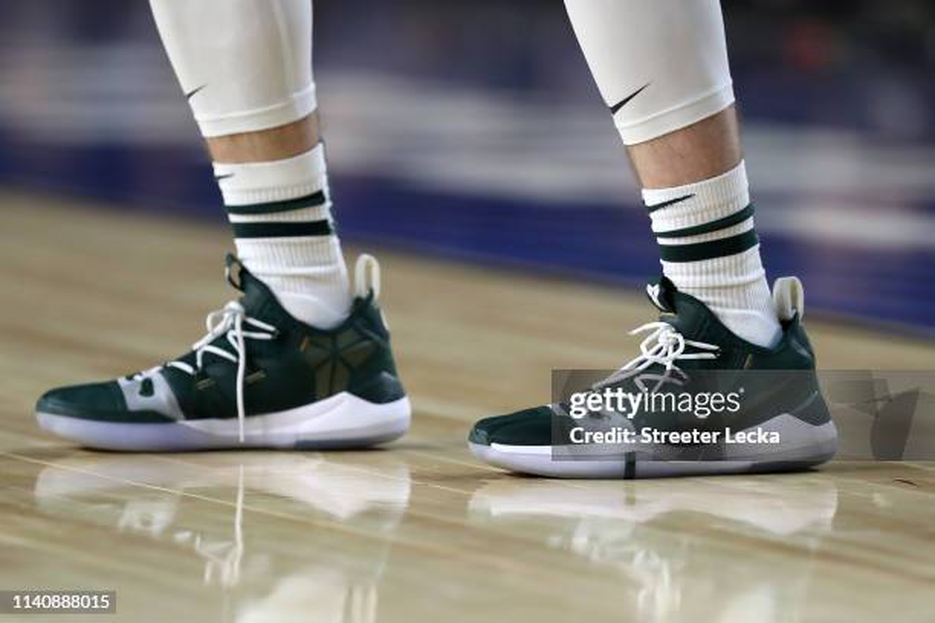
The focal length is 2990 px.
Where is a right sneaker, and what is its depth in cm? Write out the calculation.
Location: (249, 384)
Edges: (38, 420), (390, 359)
Span in the image = √((390 - 38)² + (420 - 359)²) = 357 px
Physical span ≈ 30.3 cm
Distance from the camera = focal length × physical span / span in the image = 2990 × 30.3 / 357 = 253.8 cm
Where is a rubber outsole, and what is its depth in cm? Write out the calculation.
Location: (258, 429)
Edges: (45, 429), (408, 423)
Span in the image = √((408 - 45)² + (429 - 423)²) = 363 px
Physical span ≈ 30.9 cm
Distance from the camera = focal length × physical span / span in the image = 2990 × 30.9 / 363 = 254.5 cm
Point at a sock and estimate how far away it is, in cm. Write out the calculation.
Location: (715, 251)
Edges: (683, 187), (764, 345)
Span in the image = √((764 - 683)² + (345 - 187)²) = 178 px
Physical span ≈ 14.4 cm
Distance from the camera = focal length × physical span / span in the image = 2990 × 14.4 / 178 = 241.9 cm
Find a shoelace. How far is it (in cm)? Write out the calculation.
Location: (236, 339)
Edges: (232, 301), (240, 442)
Span in the image = √((240 - 232)² + (442 - 301)²) = 141 px
Physical span ≈ 12.0 cm
Distance from the camera = focal length × physical span / span in the image = 2990 × 12.0 / 141 = 254.5 cm
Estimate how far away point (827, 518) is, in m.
2.303
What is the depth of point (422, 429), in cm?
266.1
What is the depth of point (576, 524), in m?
2.264
